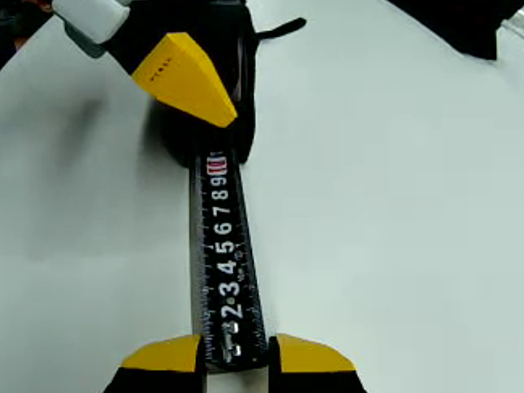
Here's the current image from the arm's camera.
Check whether the width of the tape measure seen at x=228, y=314 is under 1cm. Return a boolean.
False
